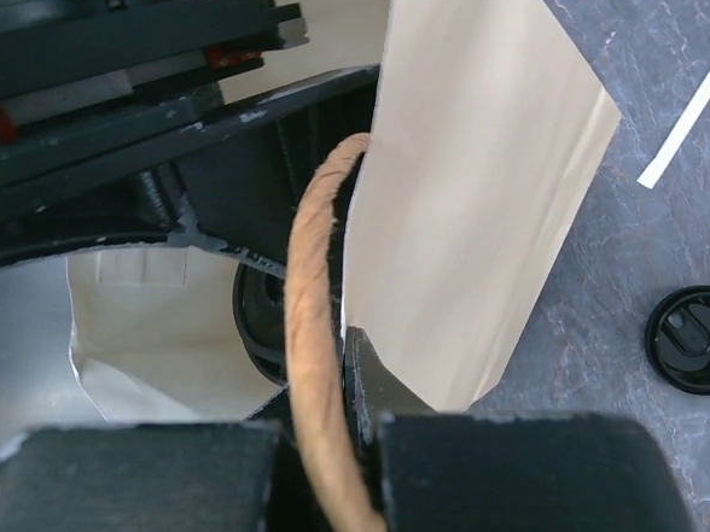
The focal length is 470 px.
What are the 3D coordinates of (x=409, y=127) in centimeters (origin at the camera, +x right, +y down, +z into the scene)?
(1.7, -4.2, 14.4)

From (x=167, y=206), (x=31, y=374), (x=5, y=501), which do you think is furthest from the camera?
(x=31, y=374)

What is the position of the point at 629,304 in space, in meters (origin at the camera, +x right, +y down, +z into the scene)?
(0.238, 0.034, 0.407)

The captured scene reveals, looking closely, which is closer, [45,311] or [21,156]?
[21,156]

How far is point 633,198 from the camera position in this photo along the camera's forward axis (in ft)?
1.35

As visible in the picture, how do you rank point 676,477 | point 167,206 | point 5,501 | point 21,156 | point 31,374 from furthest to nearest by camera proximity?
point 31,374, point 676,477, point 167,206, point 21,156, point 5,501

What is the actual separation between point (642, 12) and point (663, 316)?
0.883 ft

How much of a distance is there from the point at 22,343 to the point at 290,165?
475 mm

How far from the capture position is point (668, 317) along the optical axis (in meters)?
0.39

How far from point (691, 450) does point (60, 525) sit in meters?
0.50

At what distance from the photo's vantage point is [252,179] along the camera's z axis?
11.9 centimetres

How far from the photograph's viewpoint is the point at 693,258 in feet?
1.32

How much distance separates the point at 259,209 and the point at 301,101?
2.9 cm

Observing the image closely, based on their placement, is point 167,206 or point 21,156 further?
point 167,206

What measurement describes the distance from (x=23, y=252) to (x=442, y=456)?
0.262 feet

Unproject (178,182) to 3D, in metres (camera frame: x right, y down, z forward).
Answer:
(-0.037, -0.017, 0.099)

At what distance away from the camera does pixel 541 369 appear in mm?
411

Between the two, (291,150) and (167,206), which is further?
(291,150)

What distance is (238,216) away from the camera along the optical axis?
119 millimetres

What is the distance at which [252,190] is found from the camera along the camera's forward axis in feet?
0.39

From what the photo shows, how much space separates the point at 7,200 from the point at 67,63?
3.1cm

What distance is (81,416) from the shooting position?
0.46 meters

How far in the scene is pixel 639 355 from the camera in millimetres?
404
